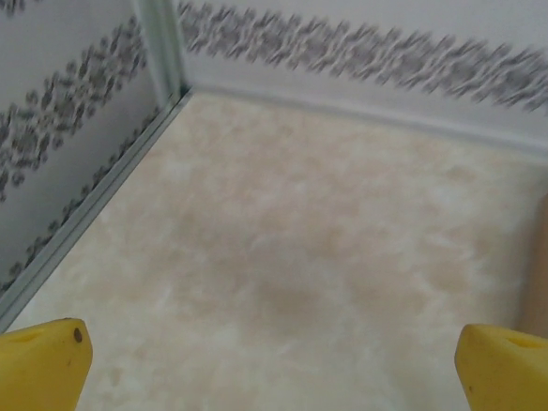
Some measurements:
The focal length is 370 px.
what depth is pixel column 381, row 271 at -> 0.343 meters
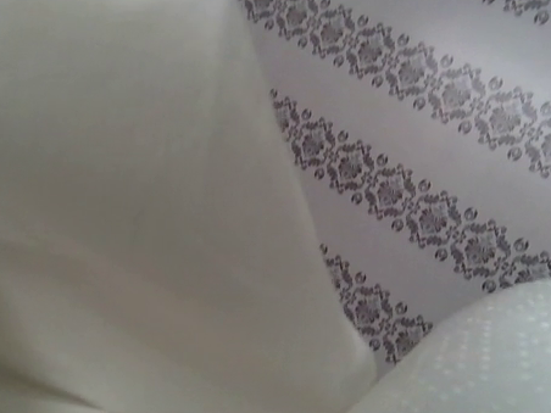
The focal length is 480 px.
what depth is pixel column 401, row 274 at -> 0.582 meters
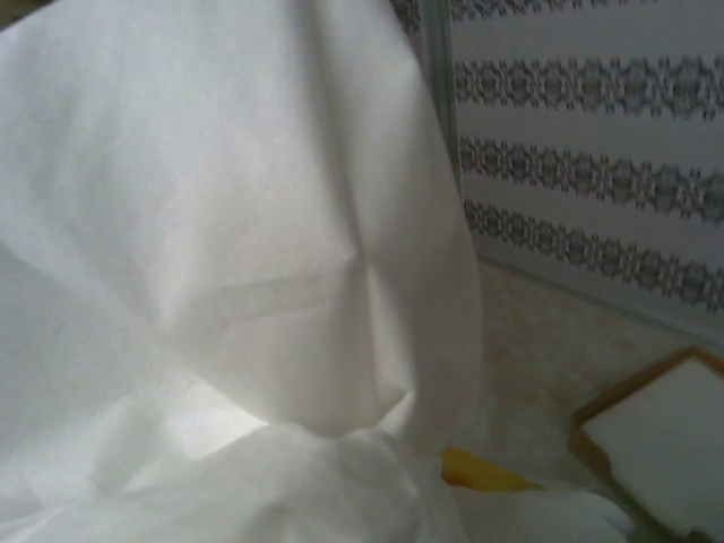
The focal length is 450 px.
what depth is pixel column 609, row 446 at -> 0.487 meters
